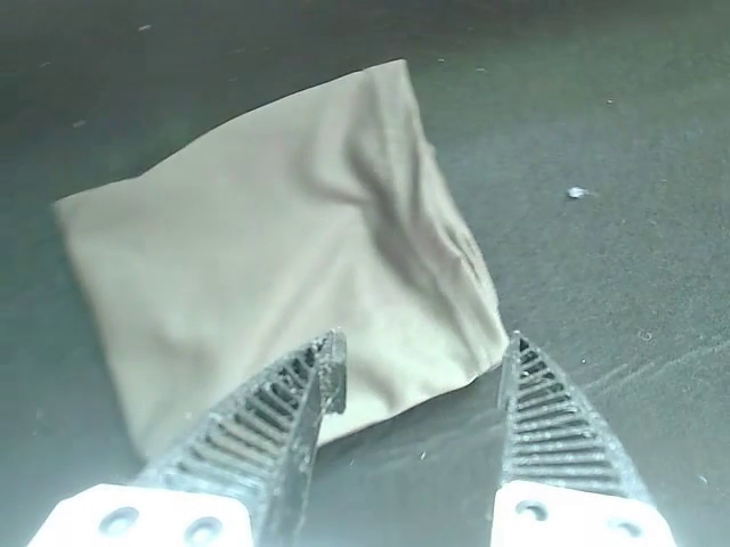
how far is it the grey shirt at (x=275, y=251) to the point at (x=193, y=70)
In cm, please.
About 11.4 cm.

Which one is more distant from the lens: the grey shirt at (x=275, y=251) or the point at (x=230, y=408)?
The grey shirt at (x=275, y=251).

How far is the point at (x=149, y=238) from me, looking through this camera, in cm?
About 25.2 cm.

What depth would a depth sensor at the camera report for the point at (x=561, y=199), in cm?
About 28.7 cm.

